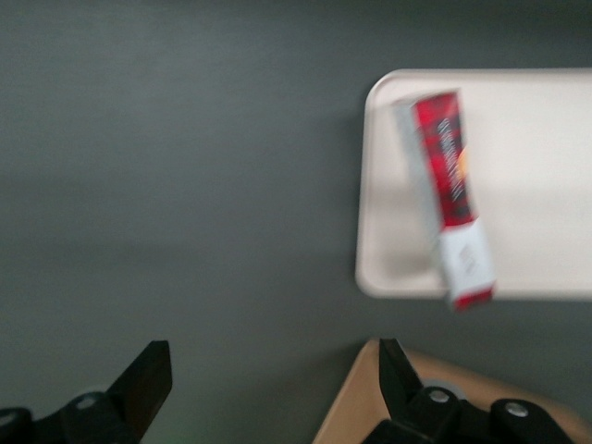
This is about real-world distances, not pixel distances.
distance from the point at (400, 56) to the point at (413, 149): 0.135 metres.
the point at (48, 94) distance from lens: 0.405 metres.
greater camera distance (the point at (268, 379), the point at (204, 138)): The point at (268, 379).
the point at (413, 149) range from camera: 0.315 metres.
the point at (400, 56) observed depth: 0.385 metres.
the point at (430, 427) camera depth: 0.088 metres.
the point at (111, 103) distance from lens: 0.406 metres.
